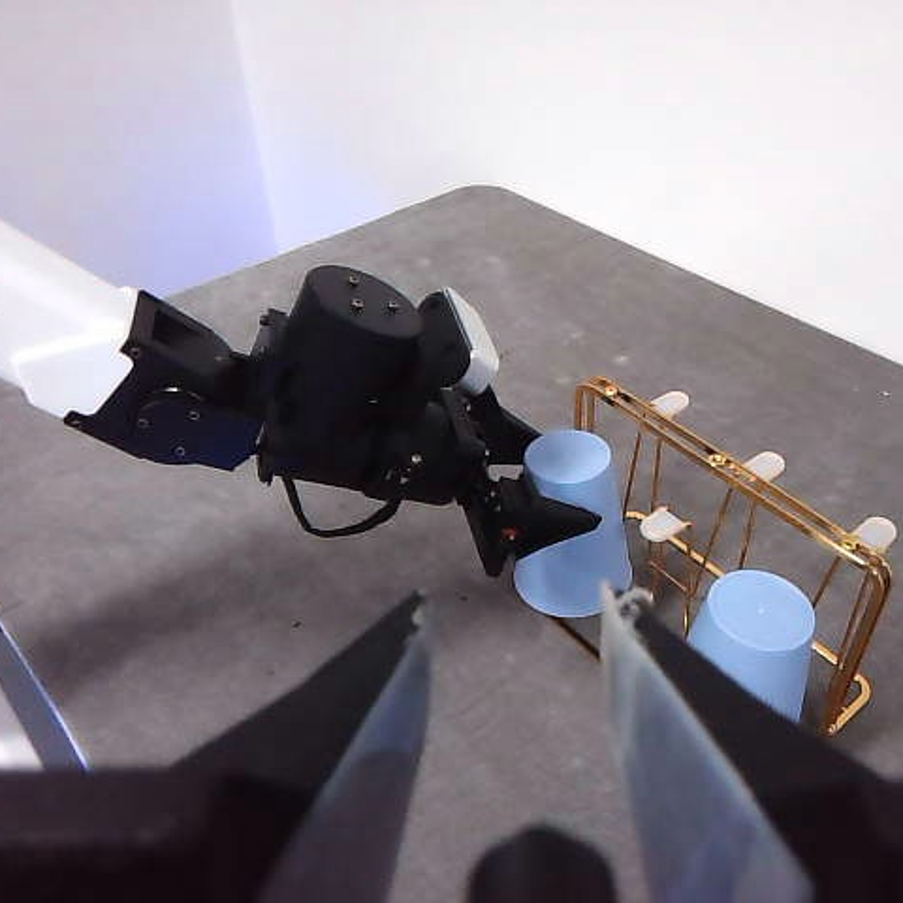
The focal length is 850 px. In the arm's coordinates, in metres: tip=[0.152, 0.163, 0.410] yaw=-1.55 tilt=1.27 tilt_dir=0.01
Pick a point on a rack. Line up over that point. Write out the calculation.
Rack: pixel (742, 490)
Where the gripper would land: (518, 840)
Offset right in the picture ≈ 0.129 m
Offset up in the picture ≈ 0.281 m
Picture right, in the arm's axes = (cos(yaw), sin(yaw)) = (cos(-1.55), sin(-1.55)) = (0.021, -1.000)
Picture up, in the arm's axes = (-sin(yaw), cos(yaw)) = (1.000, 0.021)
Move = offset right · picture right + offset up · picture up = 0.129 · (0.021, -1.000) + 0.281 · (1.000, 0.021) = (0.284, -0.123) m
Goal = tip + move = (0.152, 0.163) + (0.284, -0.123) = (0.436, 0.040) m
Distance to move = √(0.284² + (-0.123)²) = 0.309 m
Lined up before moving (within 0.02 m)? 0.309 ≥ 0.02, so no
